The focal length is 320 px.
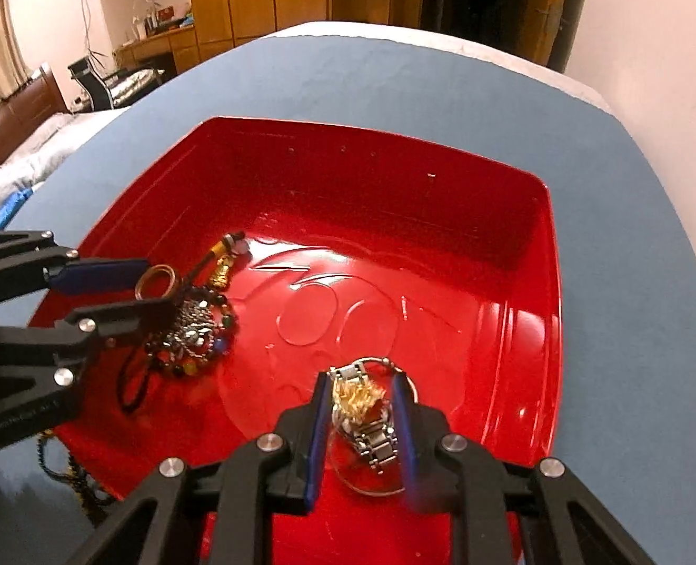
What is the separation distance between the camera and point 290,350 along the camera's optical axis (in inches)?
6.93

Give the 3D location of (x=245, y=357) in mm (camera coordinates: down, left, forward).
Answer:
(42, 58, 173)

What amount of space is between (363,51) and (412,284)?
1.849 ft

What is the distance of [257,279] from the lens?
0.670ft

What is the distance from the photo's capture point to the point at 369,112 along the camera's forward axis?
13.40 inches

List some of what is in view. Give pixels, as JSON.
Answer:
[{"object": "small gold chain", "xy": [359, 399]}, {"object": "watch band", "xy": [379, 441]}, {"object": "table cover", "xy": [640, 254]}]

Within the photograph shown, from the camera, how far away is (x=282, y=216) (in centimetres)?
23.7

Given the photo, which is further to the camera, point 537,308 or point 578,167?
point 578,167

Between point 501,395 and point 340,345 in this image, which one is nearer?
point 501,395

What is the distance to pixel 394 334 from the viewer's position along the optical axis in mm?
181

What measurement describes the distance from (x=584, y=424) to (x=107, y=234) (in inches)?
12.44

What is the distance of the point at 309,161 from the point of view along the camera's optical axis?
0.221 m

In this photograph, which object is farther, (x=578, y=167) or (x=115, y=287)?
(x=578, y=167)

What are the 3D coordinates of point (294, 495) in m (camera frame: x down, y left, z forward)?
(0.048, 0.013, 0.060)

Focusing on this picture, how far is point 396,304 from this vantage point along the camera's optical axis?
7.59 inches

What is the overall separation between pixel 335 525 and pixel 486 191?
0.207 m

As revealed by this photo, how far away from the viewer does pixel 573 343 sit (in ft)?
0.574

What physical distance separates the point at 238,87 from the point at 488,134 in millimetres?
369
